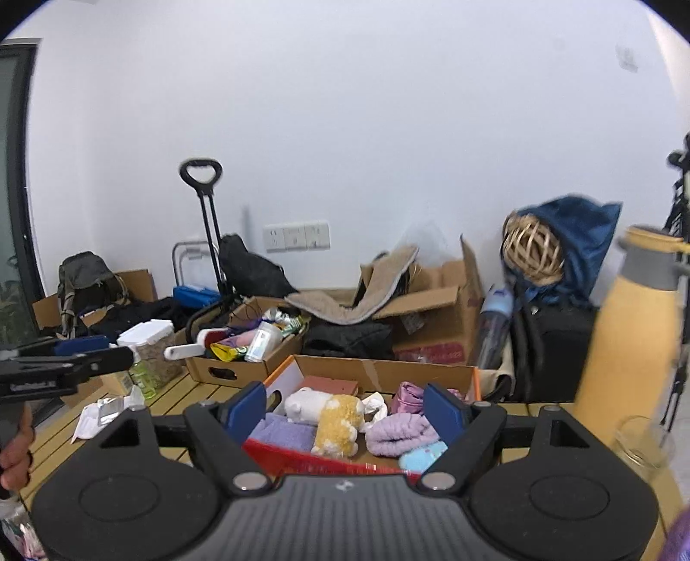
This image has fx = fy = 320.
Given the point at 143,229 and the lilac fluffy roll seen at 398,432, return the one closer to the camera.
The lilac fluffy roll seen at 398,432, I think.

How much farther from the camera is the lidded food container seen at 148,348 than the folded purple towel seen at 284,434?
The gap is 17.4 cm.

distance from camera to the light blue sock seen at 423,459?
35.1 cm.

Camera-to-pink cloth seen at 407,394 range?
The pink cloth seen at 407,394 sits about 45.3 cm away.

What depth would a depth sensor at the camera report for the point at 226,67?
Estimated at 91.8 cm.

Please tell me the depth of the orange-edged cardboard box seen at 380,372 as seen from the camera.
Maybe 53.6 cm.

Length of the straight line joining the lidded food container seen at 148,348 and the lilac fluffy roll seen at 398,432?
roughly 53.7 cm

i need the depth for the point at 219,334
67.7 cm from the camera.

